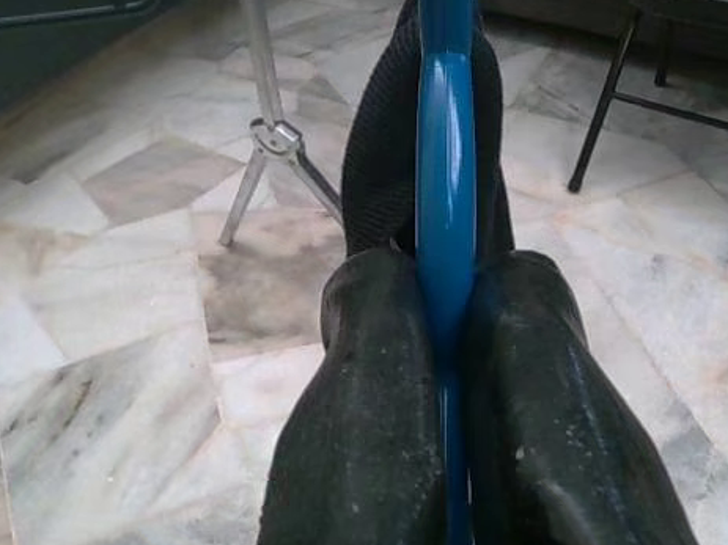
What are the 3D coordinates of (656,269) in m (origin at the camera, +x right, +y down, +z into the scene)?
(0.484, -0.005, 1.023)

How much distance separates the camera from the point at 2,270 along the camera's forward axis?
3.967 feet

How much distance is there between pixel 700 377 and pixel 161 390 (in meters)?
0.800

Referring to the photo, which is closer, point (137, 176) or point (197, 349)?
point (197, 349)

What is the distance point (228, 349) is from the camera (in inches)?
40.21

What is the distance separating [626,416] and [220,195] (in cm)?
126.3

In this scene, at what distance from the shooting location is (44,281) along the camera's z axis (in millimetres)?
1174

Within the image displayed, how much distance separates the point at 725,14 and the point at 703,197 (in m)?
0.369

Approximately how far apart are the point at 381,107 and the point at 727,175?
1.265 m

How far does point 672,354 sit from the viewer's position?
0.917m

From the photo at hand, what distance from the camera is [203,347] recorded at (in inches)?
40.55

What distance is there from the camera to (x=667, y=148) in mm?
1223

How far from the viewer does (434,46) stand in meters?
0.096

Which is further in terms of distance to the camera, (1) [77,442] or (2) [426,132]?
(1) [77,442]

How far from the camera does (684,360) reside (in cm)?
90.7

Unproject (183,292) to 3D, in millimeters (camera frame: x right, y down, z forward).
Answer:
(-313, 36, 1115)

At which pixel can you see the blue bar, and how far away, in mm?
(445,162), 89 mm
